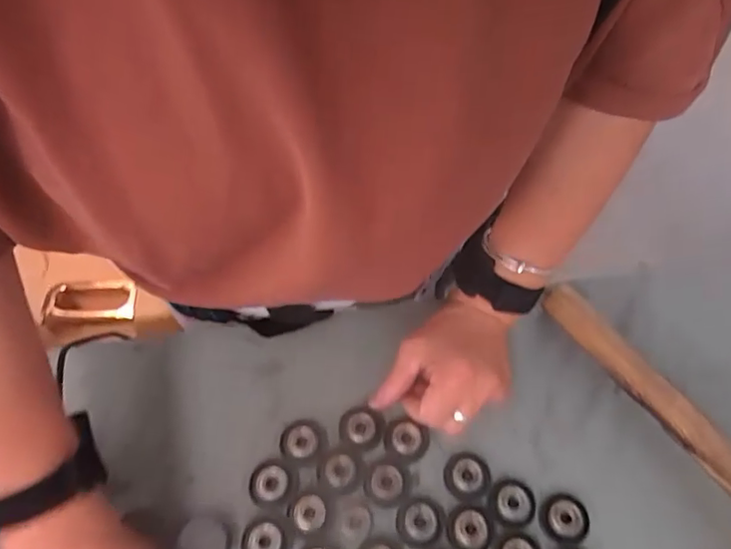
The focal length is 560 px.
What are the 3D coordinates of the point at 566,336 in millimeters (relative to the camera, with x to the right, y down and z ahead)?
(167, 52, 463)

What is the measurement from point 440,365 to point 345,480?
105 millimetres

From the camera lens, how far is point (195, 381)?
0.443 meters

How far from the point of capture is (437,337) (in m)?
0.407

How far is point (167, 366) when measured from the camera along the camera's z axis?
45.0cm

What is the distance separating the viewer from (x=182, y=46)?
0.188 m

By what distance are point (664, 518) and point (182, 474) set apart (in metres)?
0.341

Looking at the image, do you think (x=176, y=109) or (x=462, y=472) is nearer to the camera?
(x=176, y=109)

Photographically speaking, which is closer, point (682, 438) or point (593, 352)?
point (682, 438)

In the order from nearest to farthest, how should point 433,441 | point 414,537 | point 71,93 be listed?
point 71,93 → point 414,537 → point 433,441

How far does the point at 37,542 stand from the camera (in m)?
0.303

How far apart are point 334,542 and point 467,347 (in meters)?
0.160

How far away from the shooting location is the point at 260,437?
16.41 inches

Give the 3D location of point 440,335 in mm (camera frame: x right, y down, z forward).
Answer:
(54, 45, 407)

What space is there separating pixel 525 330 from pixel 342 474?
0.189 metres

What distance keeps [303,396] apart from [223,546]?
0.115m

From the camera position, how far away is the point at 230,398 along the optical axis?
0.436 m

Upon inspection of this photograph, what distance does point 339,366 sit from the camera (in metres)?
0.445

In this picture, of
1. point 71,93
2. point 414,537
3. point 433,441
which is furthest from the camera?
point 433,441

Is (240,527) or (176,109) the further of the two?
(240,527)

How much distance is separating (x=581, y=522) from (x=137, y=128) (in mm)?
363

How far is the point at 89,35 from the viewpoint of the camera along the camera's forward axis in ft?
0.609

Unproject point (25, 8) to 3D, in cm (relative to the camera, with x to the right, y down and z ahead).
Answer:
(-10.7, -8.4, 17.7)
